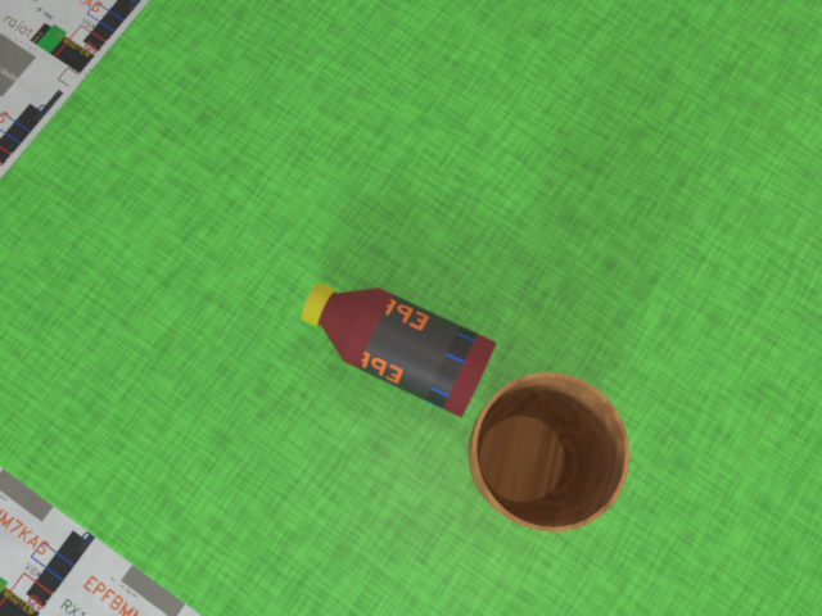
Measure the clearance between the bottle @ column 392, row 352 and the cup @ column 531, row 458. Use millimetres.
Roughly 12 mm.
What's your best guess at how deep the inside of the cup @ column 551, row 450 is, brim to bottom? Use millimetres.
Roughly 123 mm.
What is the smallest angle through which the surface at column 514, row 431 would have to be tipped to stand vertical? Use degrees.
Roughly 90 deg.
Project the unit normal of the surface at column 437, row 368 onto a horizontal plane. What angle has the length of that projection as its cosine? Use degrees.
Roughly 71 deg.
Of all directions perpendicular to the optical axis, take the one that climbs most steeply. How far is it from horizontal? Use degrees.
Roughly 12 deg.
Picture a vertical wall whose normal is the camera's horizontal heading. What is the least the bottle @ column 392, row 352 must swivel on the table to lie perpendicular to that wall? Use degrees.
Roughly 66 deg.
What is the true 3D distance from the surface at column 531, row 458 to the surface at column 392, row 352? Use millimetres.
Roughly 132 mm.
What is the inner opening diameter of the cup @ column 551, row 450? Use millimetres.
Roughly 86 mm.
